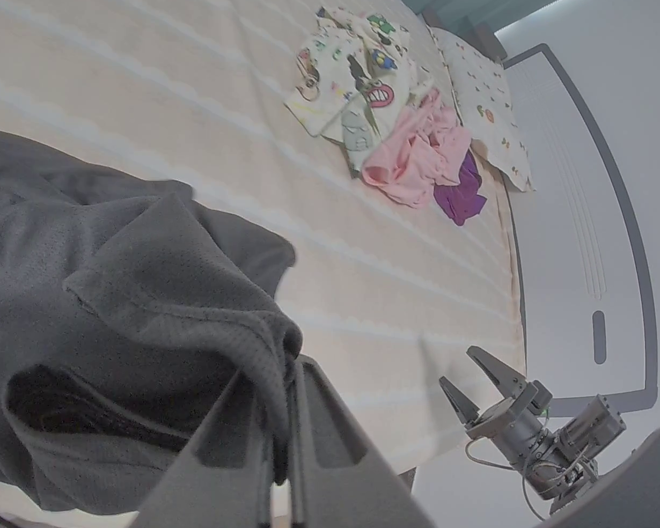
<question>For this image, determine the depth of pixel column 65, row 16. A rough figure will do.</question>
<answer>10 centimetres.</answer>
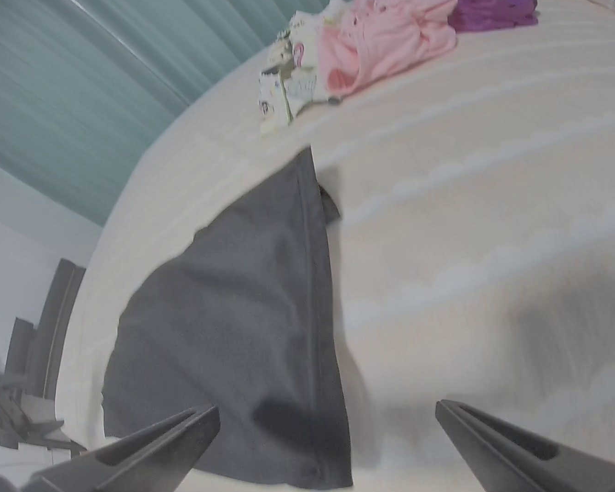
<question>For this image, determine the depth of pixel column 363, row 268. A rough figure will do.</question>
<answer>15 centimetres.</answer>
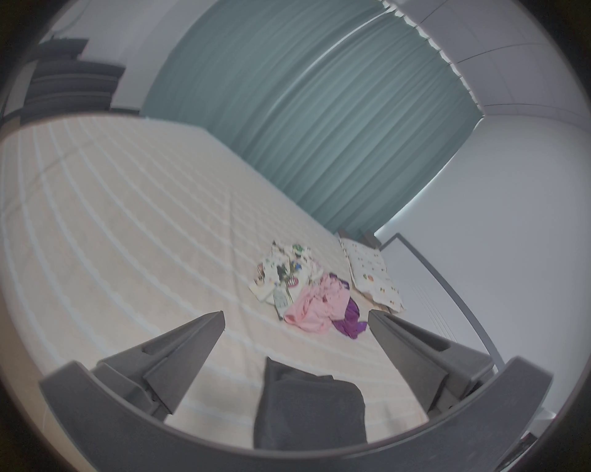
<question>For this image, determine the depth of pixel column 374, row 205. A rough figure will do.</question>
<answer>163 centimetres.</answer>
